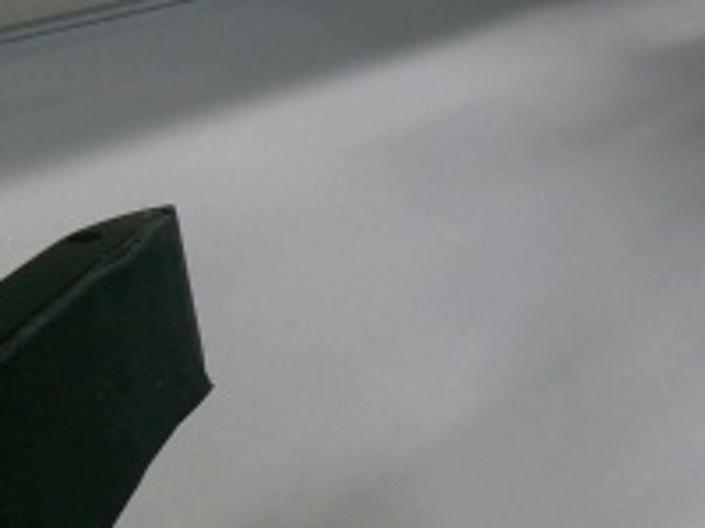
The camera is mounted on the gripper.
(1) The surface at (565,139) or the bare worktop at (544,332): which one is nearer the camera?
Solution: bare worktop at (544,332)
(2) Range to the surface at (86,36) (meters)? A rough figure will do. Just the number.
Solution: 0.21
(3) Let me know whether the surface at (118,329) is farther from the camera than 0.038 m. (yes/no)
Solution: yes
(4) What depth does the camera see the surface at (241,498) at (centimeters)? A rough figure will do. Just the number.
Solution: 14
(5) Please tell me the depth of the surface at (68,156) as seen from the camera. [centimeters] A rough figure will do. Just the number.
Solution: 18
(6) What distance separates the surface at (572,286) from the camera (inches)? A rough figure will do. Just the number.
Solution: 7
